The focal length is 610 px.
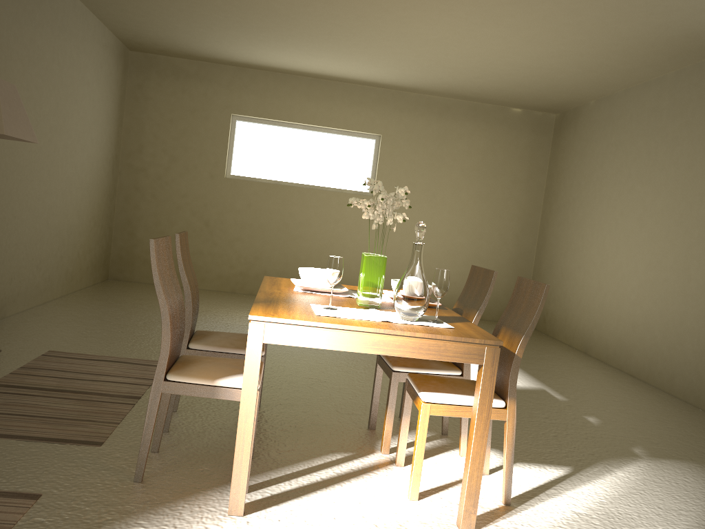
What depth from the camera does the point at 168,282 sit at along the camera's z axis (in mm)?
2624

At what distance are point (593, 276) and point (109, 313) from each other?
523 centimetres

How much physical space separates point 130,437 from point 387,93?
20.8ft

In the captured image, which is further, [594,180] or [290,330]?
[594,180]

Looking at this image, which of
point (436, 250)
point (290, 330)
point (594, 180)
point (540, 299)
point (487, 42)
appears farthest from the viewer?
point (436, 250)

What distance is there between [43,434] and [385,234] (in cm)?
599

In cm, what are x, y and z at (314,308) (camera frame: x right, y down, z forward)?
(-17, 19, 265)

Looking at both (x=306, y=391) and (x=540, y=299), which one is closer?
(x=540, y=299)

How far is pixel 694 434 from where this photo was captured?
4270 mm

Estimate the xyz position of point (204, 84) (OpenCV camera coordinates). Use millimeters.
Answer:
(-1940, -2366, 8022)

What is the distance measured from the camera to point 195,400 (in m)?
3.67

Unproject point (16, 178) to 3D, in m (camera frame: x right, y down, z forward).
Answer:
(-2.80, -0.72, 5.08)

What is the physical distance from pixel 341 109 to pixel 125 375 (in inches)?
207

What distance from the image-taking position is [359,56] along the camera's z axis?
6.79 m

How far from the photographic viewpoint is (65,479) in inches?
98.1

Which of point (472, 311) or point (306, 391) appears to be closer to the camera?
point (472, 311)

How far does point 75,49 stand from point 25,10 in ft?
3.81

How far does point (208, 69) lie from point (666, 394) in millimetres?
6500

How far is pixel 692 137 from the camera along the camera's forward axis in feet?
18.1

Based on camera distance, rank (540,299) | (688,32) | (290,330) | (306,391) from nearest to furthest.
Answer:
(290,330) < (540,299) < (306,391) < (688,32)

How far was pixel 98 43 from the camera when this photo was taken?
670 centimetres

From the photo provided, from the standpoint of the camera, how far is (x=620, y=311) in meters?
6.34

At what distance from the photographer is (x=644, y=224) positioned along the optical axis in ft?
20.0
